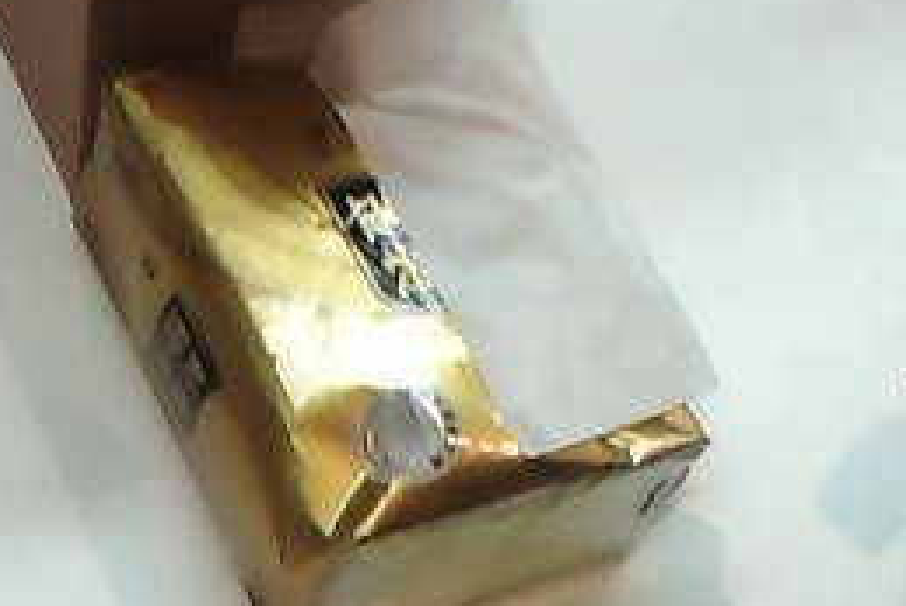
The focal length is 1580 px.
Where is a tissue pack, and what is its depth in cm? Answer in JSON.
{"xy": [372, 499], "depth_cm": 32.8}
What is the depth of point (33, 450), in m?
0.372
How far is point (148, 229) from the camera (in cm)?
36.2
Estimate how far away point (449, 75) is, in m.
0.393
